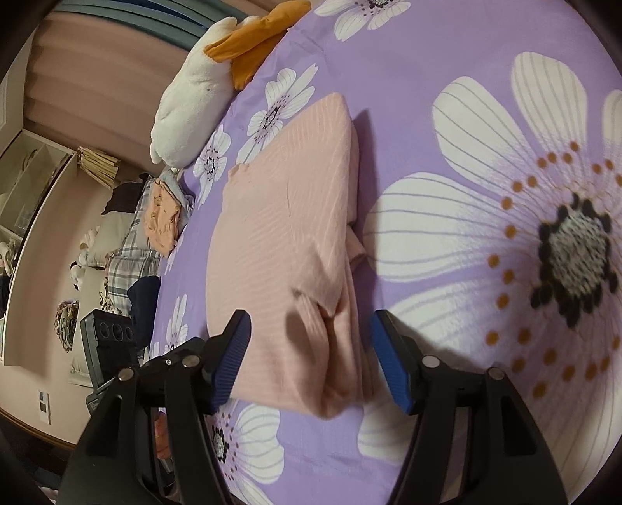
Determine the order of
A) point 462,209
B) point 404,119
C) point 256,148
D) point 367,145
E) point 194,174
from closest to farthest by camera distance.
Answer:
point 462,209 → point 404,119 → point 367,145 → point 256,148 → point 194,174

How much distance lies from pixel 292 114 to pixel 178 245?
610 mm

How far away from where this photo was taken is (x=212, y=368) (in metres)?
0.075

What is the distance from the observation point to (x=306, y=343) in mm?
116

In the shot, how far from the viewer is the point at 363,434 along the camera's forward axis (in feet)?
0.319

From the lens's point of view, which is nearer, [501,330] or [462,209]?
[501,330]

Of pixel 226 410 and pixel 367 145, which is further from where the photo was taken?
pixel 226 410

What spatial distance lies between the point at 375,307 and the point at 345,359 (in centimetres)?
3.1

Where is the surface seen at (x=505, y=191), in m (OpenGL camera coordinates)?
(0.091, 0.030, -0.082)

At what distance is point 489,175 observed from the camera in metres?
0.089

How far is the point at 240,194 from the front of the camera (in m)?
0.244

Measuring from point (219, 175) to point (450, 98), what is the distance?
542 mm

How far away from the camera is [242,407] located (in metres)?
0.180

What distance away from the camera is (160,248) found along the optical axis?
77.1cm

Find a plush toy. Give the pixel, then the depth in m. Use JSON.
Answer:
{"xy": [189, 101], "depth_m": 0.453}

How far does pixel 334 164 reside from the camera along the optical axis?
138mm

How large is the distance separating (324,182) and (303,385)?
0.373 feet

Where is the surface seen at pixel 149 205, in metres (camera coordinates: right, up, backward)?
(-0.594, 0.180, -0.716)
